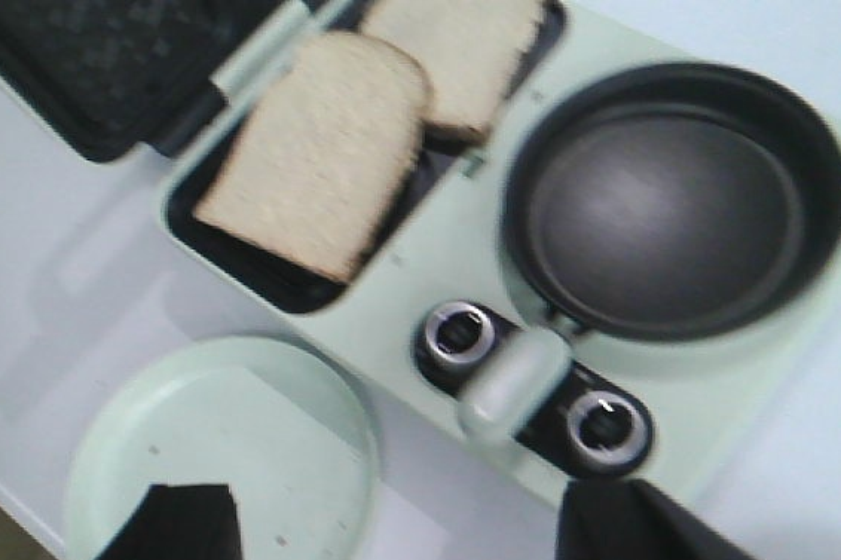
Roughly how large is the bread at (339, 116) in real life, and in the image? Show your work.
Actual size ≈ 13.5 cm
Opposite edges: (271, 251), (379, 41)
Size in the image = √((379 − 271)² + (251 − 41)²) = 236 px
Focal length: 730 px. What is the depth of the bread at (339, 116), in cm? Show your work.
Depth = focal length × actual size ÷ size in the image = 730 × 13.5 ÷ 236 = 41.8 cm
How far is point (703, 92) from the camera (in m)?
0.396
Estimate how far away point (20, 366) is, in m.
0.491
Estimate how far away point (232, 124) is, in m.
0.455
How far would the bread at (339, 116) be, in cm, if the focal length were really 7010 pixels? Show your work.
Depth = focal length × actual size ÷ size in the image = 7010 × 13.5 ÷ 236 = 401.0 cm
